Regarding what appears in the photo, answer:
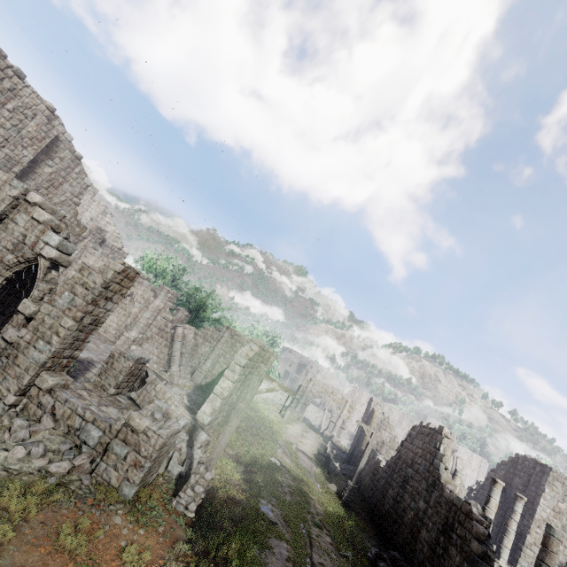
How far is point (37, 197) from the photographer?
11.1m

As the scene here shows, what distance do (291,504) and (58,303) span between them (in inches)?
503

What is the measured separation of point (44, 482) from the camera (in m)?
6.95

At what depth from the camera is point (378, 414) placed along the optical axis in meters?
29.5

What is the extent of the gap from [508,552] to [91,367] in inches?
1014

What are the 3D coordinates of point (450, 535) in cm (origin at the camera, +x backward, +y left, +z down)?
(-1166, -687, 1036)

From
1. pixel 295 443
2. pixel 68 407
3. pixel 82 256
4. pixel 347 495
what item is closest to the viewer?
pixel 68 407

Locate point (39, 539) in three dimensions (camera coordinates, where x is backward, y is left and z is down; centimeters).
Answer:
(-563, 485, 508)

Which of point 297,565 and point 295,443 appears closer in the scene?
point 297,565

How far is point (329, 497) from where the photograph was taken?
1605 centimetres

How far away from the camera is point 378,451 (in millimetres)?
28656

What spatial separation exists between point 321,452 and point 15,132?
3272cm

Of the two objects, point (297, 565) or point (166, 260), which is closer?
point (297, 565)

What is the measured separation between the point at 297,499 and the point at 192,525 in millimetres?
7498

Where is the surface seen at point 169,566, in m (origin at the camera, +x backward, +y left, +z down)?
(-6.61, 2.65, 6.60)

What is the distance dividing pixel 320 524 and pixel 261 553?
5.29 metres

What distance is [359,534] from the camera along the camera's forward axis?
13.7 meters

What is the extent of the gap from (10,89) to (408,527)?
33.1 meters

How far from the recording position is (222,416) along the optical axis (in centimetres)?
1891

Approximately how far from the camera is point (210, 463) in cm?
920

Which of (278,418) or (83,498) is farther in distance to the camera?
(278,418)

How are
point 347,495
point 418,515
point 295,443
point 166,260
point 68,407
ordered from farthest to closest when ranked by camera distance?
1. point 166,260
2. point 295,443
3. point 347,495
4. point 418,515
5. point 68,407

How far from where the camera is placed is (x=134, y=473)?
7.98m
